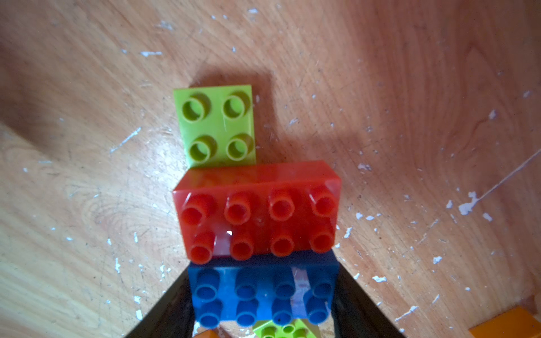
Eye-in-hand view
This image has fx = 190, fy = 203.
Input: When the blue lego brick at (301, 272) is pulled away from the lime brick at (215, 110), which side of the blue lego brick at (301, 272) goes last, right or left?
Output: left
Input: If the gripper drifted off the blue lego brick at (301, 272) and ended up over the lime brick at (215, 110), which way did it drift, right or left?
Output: left
